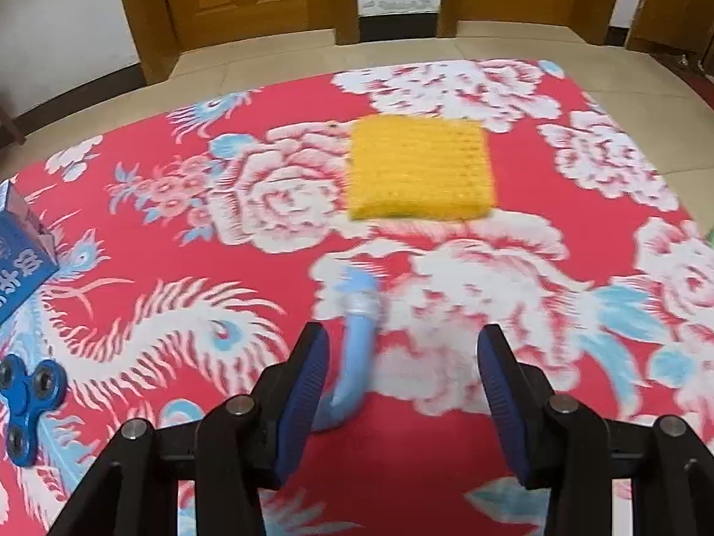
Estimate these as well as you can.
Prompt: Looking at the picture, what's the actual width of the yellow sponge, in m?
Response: 0.079

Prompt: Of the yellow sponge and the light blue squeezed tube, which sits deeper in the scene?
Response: yellow sponge

